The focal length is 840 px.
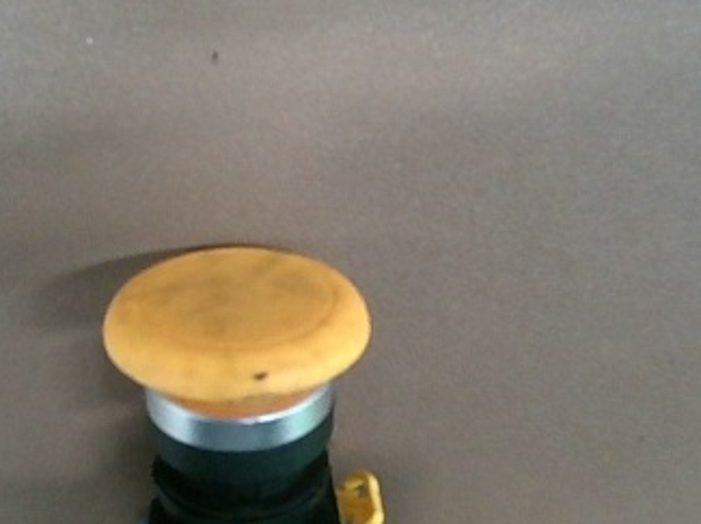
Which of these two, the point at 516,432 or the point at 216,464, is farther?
the point at 516,432

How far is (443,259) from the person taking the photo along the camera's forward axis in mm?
143

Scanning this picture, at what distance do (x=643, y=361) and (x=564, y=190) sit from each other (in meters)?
0.039

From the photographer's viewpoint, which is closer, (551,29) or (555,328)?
(551,29)

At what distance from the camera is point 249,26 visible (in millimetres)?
124

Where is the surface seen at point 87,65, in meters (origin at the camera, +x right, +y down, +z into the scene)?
(-0.039, -0.029, 0.123)

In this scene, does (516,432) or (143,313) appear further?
(516,432)

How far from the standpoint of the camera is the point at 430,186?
0.138 m

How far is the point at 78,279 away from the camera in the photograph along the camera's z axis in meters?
0.135

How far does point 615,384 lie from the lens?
15.9cm

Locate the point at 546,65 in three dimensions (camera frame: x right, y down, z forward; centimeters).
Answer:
(3.0, -3.0, 13.3)

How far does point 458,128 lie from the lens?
5.30 inches

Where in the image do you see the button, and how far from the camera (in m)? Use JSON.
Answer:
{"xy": [242, 428], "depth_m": 0.117}

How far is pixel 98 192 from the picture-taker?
0.130m

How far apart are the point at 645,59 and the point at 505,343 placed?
0.173 ft

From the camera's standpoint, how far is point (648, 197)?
0.144m

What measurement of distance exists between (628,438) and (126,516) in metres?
0.098

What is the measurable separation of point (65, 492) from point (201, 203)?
62 mm
